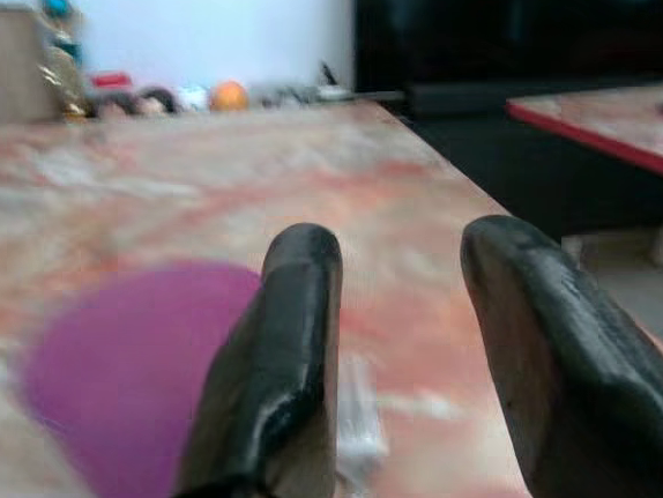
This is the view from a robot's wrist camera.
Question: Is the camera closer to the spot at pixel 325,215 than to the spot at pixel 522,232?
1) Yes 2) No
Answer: 2

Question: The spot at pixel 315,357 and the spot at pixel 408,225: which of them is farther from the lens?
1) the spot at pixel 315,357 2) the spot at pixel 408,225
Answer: 2

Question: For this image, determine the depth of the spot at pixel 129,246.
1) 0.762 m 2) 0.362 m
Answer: 2

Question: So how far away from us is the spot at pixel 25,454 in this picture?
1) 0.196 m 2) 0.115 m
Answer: 1

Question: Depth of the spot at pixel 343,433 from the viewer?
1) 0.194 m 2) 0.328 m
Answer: 1

